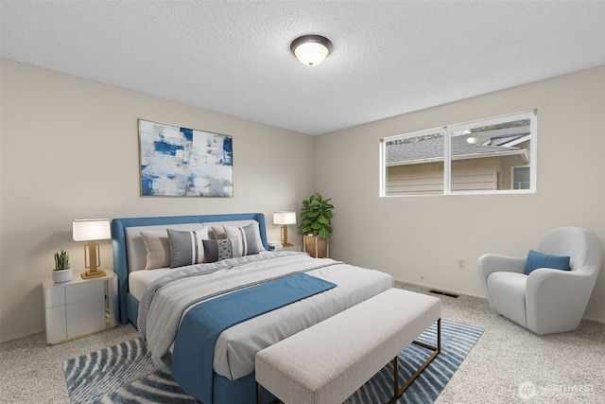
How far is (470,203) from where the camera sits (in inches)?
149

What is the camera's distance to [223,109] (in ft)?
13.5

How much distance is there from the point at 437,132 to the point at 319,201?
2225 mm

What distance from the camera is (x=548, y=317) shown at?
2.53 m

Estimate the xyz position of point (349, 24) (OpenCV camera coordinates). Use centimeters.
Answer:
(36, -137, 216)

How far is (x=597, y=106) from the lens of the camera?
9.49ft

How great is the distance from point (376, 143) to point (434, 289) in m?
2.45

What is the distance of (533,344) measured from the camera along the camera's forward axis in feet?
8.08

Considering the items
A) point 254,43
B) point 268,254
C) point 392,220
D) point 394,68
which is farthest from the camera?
point 392,220

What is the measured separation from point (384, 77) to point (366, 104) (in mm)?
854

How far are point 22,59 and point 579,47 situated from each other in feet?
16.8

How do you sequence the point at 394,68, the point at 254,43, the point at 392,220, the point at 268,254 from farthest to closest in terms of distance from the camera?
1. the point at 392,220
2. the point at 268,254
3. the point at 394,68
4. the point at 254,43

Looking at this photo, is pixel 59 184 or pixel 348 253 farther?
pixel 348 253

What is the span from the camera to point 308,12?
2025 mm

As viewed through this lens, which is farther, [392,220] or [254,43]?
[392,220]

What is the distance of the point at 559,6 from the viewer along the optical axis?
77.5 inches

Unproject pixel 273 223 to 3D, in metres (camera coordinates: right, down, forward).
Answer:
(-0.50, 0.37, 4.84)

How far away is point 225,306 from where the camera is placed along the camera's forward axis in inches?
77.4

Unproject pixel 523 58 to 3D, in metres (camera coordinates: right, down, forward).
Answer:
(2.10, -1.37, 2.68)

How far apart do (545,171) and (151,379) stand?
14.4 feet

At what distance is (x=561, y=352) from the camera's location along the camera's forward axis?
2.34m

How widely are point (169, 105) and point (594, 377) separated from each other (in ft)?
16.2

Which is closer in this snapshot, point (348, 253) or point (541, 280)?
point (541, 280)
